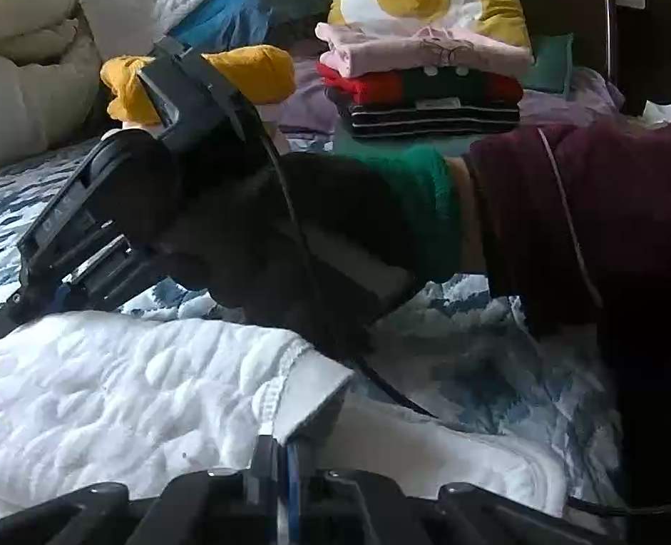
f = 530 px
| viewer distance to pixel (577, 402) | 24.6 centimeters |
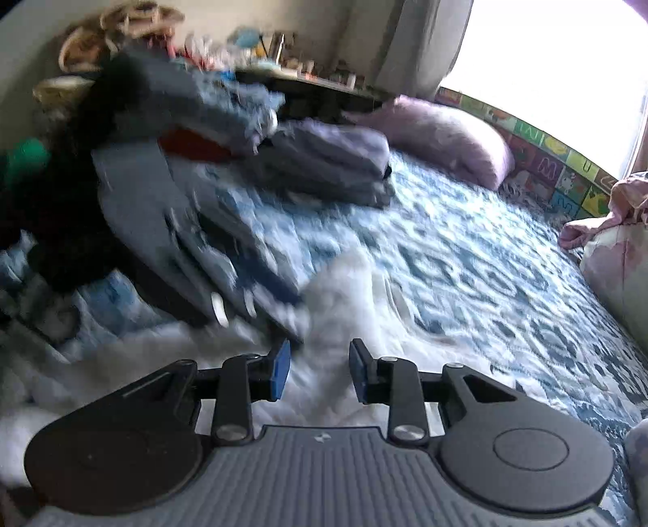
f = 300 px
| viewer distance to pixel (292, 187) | 45.3 centimeters |
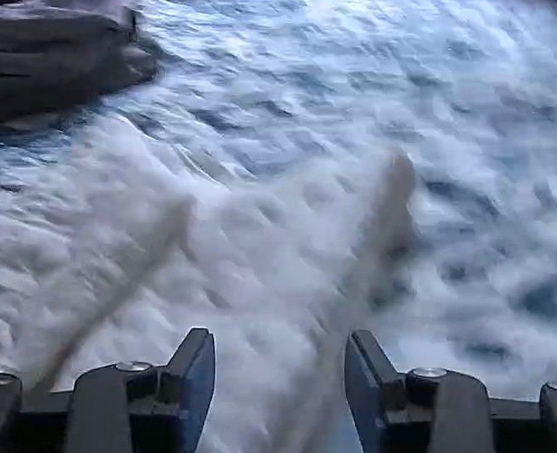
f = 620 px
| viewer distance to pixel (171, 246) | 27.0 centimeters |
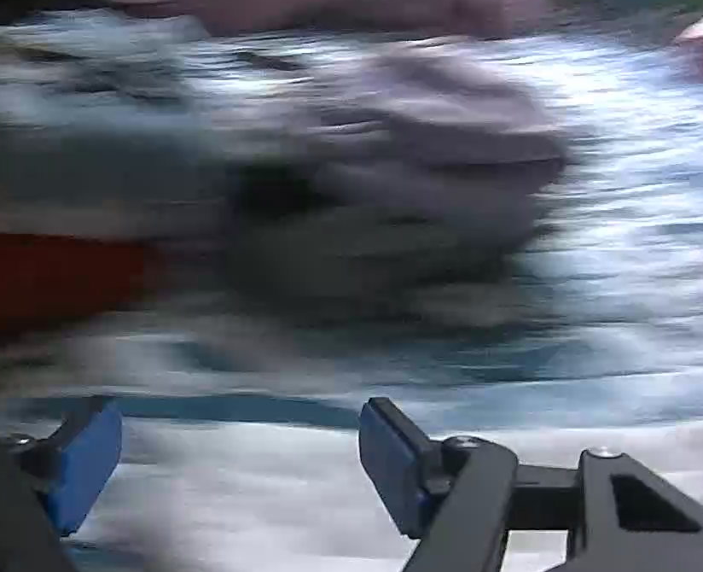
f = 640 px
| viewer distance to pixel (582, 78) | 92.9 centimeters |
